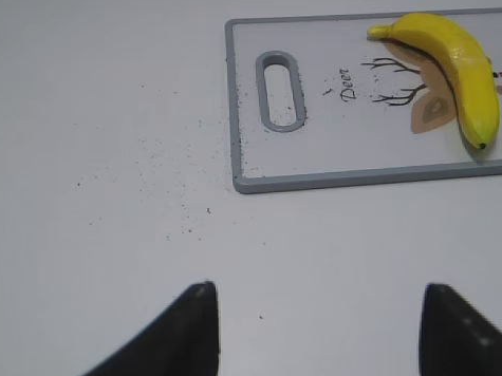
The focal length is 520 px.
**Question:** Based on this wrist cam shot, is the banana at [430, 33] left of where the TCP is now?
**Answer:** no

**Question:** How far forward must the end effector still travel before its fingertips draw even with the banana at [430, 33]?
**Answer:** 16.5 inches

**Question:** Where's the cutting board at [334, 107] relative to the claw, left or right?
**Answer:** right

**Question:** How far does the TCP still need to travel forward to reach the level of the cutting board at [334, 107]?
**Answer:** 14.6 inches

